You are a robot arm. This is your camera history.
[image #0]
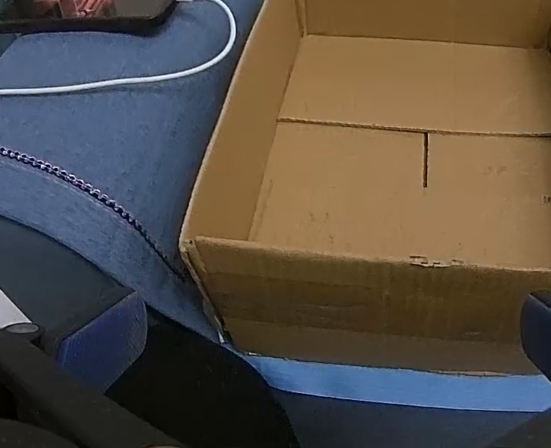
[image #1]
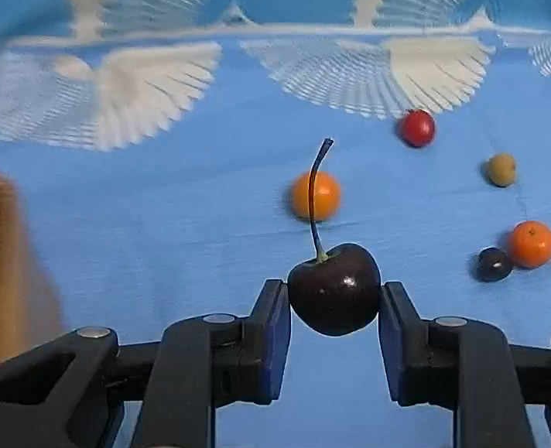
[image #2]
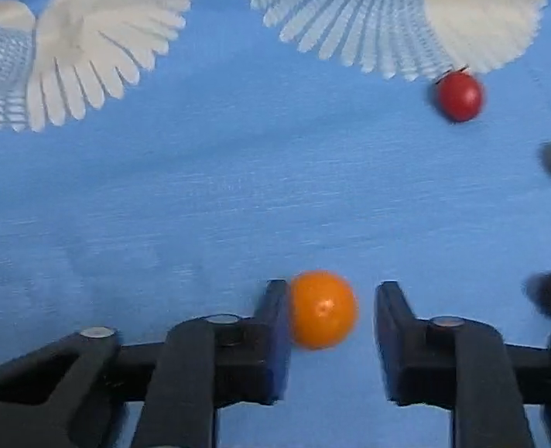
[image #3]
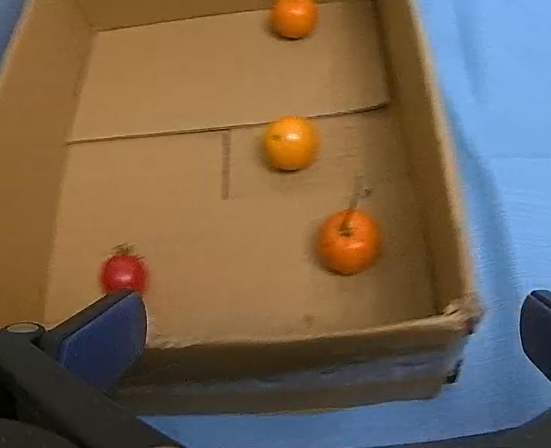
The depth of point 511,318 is 348 mm.
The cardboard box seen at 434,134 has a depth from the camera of 294 mm.
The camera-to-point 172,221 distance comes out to 403 mm.
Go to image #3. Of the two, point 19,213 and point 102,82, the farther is point 102,82.
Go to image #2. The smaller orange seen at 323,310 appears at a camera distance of 245 mm.
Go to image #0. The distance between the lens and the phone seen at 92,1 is 417 mm.
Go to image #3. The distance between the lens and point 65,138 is 441 mm.
